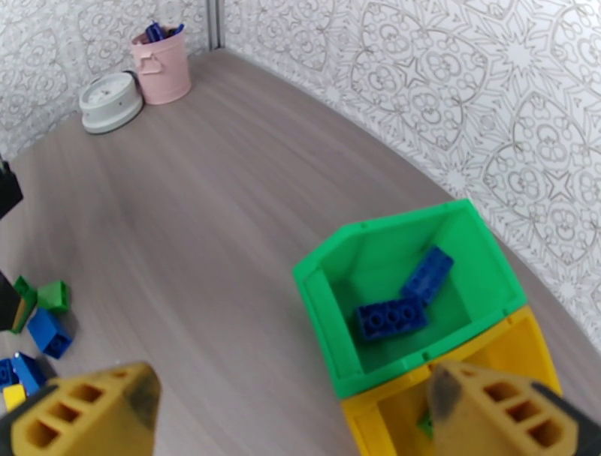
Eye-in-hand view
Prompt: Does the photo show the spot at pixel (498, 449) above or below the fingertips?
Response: below

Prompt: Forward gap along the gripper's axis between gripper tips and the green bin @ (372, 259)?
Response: approximately 188 millimeters

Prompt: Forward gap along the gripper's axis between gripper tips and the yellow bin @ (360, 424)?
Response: approximately 50 millimeters

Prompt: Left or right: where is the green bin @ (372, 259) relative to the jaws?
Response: right

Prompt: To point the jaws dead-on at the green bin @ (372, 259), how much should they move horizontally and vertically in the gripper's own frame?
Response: 68 millimeters to the right and 71 millimeters down

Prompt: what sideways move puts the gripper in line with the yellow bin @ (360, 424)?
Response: 45 millimeters to the right

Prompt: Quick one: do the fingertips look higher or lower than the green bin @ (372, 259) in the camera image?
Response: lower

